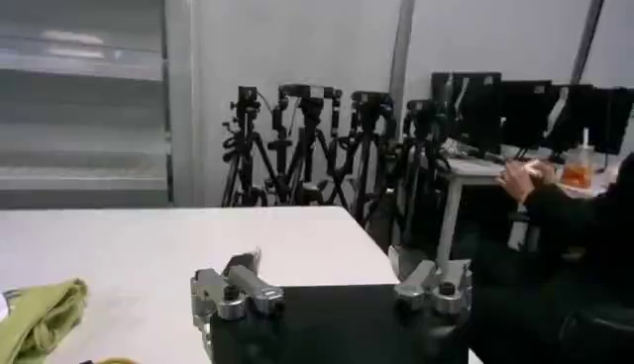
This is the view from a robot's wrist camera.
How much distance separates the camera from the point at [24, 177]? I need it in meters. A rough figure will do. Answer: around 1.0 meters
Please estimate how far the point at [24, 177] lies from the point at [359, 55]. I need it in meters. A rough figure will do. Answer: around 1.5 meters
Please report the distance between the lens and the point at [327, 113]. I need it in meters. A rough figure will do. Answer: around 1.7 meters
Along the viewing direction, how far away is the point at [96, 126]? I need it in meters. A rough figure will do. Answer: around 1.4 meters
Give me the range from the camera to the point at [147, 301]. I need it in meters. A rough figure will do. Answer: around 0.4 meters
0.4 meters: is the point at [486, 282] farther than that from the camera? (yes/no) Answer: yes
Find the distance between the point at [359, 55] and the camera. I need it in meters. A rough figure will do. Answer: around 1.8 meters
I want to know how far the point at [139, 59] is from the camera. I need it in meters. A rough figure will do. Answer: around 1.4 meters
